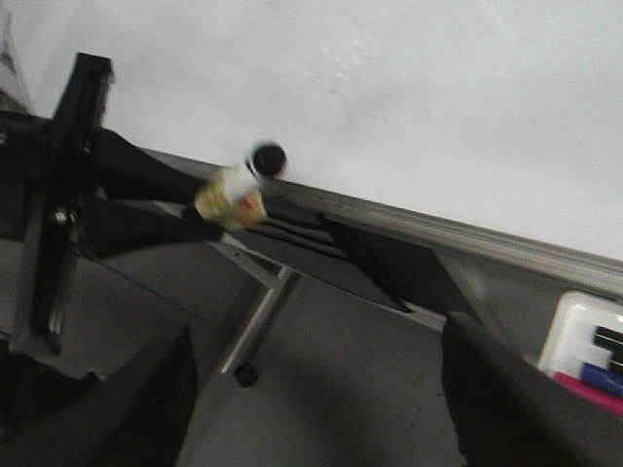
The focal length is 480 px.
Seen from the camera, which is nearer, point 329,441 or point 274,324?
point 329,441

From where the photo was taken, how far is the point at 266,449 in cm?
129.1

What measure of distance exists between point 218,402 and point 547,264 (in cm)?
134.6

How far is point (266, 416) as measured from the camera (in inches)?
52.67

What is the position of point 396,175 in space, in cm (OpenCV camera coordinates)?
(5.6, -3.3, 32.6)

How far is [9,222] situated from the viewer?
0.224 meters

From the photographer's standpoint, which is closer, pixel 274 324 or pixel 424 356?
pixel 424 356

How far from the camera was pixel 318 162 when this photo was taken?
1.227 ft

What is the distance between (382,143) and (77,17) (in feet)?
1.384

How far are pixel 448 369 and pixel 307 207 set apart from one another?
29.8 centimetres

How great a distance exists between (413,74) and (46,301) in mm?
237

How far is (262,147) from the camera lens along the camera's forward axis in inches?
7.64

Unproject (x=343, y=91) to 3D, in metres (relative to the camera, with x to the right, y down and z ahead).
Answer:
(0.019, -0.092, 0.334)

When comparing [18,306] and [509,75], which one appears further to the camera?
[509,75]

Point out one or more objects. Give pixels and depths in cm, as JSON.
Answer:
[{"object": "metal stand leg", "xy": [258, 322], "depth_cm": 145.3}]

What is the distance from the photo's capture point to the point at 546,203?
0.855 feet

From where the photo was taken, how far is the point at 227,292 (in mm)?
1396

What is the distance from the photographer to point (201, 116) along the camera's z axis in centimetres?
45.8
